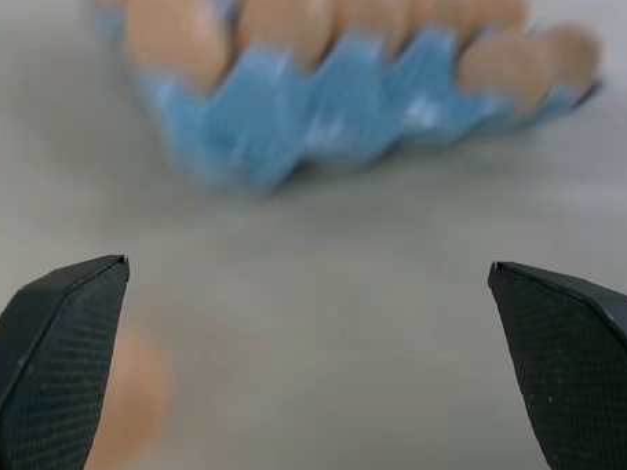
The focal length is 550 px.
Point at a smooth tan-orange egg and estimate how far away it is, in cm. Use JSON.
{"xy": [288, 15], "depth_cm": 20.9}
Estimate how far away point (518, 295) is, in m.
0.10
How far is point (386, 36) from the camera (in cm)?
22.6
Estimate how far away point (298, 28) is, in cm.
20.9
